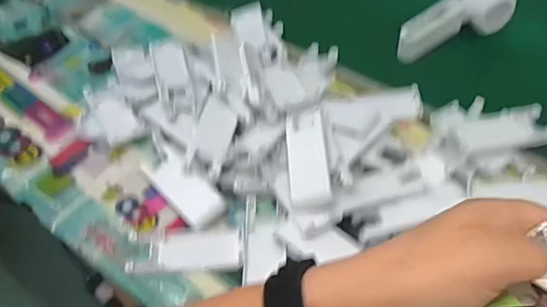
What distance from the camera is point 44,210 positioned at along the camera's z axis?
48.3 centimetres

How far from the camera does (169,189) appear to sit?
1.560ft

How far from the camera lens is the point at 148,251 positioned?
43.9 cm

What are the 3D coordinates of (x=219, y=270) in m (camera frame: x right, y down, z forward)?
(-0.049, 0.105, 0.431)

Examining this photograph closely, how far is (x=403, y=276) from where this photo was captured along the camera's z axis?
0.719ft

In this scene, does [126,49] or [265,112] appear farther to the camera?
[126,49]

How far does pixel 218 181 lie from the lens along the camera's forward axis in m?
0.482

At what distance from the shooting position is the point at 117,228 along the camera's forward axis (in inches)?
18.08

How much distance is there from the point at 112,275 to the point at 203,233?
3.48 inches

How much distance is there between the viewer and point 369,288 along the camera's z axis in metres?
0.219

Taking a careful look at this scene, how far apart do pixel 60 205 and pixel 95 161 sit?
0.197 ft

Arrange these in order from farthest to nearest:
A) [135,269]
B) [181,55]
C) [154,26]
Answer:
[154,26], [181,55], [135,269]

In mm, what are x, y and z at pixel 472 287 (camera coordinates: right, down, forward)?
(90, 61, 216)

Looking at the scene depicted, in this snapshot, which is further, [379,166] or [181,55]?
[181,55]

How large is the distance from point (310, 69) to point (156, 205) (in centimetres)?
23.5

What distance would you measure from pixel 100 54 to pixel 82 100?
0.300ft

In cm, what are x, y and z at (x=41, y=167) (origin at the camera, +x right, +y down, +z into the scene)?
(-25.0, 1.5, 51.7)

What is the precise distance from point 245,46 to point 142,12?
20.4cm

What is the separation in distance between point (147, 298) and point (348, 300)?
0.254m

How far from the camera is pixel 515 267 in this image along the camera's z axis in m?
0.218

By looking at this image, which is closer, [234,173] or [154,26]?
[234,173]

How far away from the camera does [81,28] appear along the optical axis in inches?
26.02

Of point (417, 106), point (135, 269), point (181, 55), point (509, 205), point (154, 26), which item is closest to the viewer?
point (509, 205)
